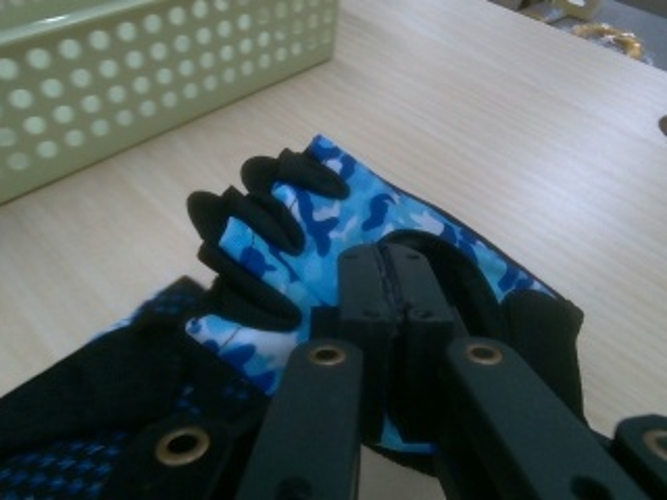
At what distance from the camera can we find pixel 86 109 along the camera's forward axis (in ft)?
0.795

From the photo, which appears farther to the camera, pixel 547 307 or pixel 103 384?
pixel 103 384

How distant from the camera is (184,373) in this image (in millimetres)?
180

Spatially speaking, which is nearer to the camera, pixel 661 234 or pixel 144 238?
pixel 144 238

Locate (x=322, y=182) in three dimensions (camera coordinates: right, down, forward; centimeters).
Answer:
(-0.4, -2.3, 15.2)

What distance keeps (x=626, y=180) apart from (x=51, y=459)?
33.7 centimetres

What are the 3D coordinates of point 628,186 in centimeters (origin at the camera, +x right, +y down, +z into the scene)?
(18.7, -4.0, 28.5)

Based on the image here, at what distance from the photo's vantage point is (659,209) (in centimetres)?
27.3

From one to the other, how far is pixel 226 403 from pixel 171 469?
12.8 cm

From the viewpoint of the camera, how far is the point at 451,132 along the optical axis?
309 mm

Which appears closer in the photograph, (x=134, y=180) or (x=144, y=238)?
(x=144, y=238)

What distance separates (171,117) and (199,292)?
13.5 cm

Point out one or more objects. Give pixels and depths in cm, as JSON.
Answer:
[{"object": "blue camouflage glove", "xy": [353, 223], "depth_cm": 14.7}]

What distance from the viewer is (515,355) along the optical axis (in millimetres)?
70

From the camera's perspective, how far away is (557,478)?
48mm

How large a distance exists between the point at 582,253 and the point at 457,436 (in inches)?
8.45

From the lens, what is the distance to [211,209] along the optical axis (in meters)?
0.152

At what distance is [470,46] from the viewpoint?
1.261ft
